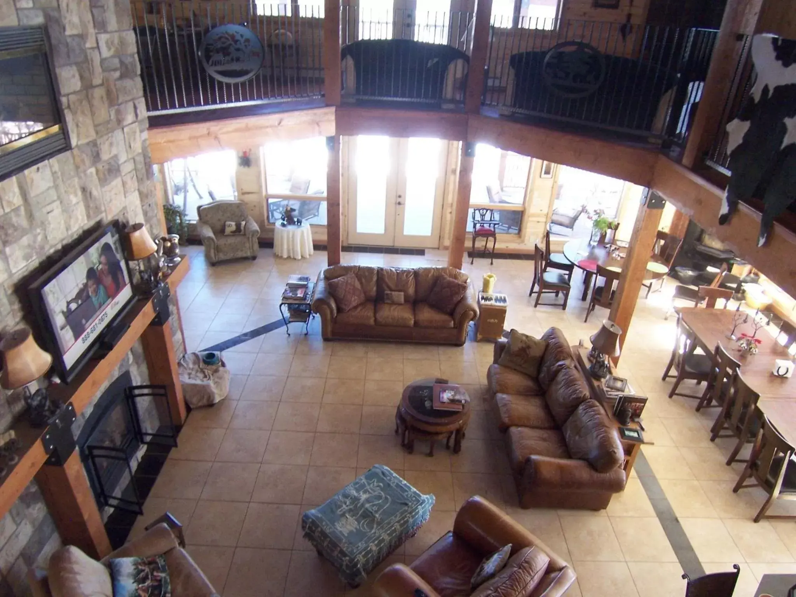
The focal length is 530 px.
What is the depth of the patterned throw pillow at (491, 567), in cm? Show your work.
Edges: (470, 582), (512, 547)
Physical size ≈ 37.3 cm
Size in pixels = √((512 − 470)² + (582 − 547)²) = 55 px
Depth = focal length × physical size ÷ size in pixels = 530 × 37.3 ÷ 55 = 359.4 cm
